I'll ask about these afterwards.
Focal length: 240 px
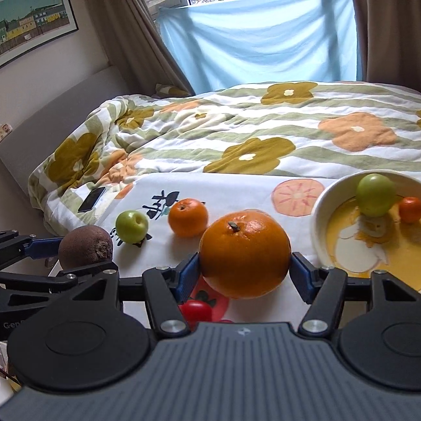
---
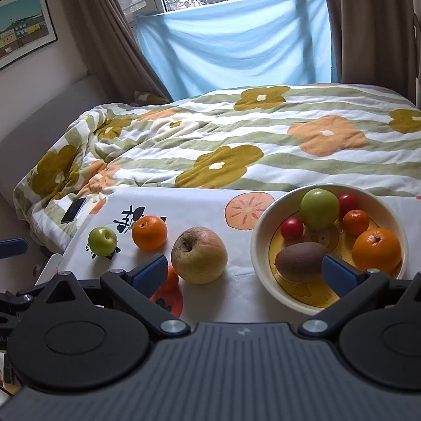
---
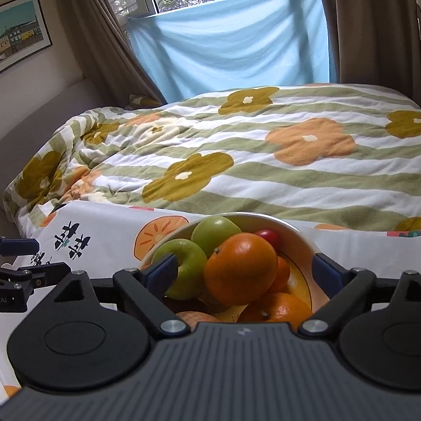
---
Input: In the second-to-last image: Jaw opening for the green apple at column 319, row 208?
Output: approx. 2.1 in
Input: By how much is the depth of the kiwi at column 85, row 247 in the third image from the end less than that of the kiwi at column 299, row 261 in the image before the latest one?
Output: 4.3 in
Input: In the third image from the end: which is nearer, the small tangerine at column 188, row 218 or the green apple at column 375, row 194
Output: the green apple
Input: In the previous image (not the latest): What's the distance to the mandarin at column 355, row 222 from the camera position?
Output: approx. 11.4 in
